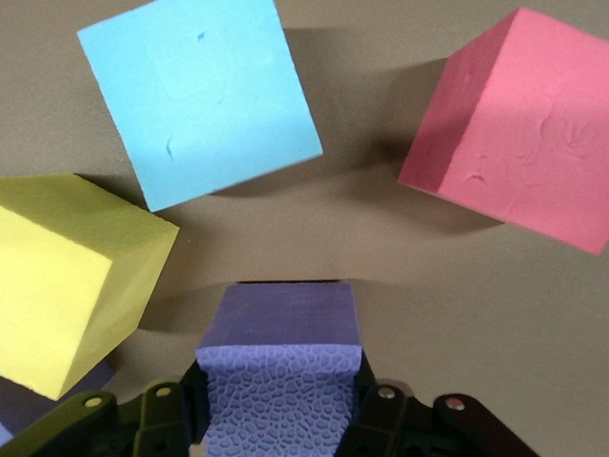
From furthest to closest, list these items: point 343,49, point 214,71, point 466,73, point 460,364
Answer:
point 460,364 → point 343,49 → point 466,73 → point 214,71

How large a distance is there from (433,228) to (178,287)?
132 mm

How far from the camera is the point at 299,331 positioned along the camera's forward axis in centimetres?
13.8

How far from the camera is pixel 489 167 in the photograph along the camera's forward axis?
117 mm

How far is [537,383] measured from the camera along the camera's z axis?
196mm

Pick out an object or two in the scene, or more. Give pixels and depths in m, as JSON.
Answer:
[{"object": "purple block", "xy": [281, 315], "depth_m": 0.152}, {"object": "light blue block", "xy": [201, 95], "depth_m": 0.114}, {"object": "yellow block", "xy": [67, 276], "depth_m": 0.126}, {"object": "red block", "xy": [519, 133], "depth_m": 0.115}]

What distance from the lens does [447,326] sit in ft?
0.625

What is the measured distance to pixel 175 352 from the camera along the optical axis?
19.8 cm

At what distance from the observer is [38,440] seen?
9.2cm

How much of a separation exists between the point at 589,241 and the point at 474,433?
0.075m

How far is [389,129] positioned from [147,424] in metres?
0.148

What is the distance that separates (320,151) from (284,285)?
0.285 feet

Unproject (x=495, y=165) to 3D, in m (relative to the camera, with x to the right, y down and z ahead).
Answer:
(0.060, -0.021, 0.117)

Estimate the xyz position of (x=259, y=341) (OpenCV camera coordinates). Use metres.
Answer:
(-0.017, 0.039, 0.132)

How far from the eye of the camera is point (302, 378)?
0.131 metres

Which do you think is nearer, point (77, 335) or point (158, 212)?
point (77, 335)

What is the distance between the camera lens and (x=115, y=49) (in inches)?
4.43

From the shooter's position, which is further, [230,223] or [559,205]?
[230,223]
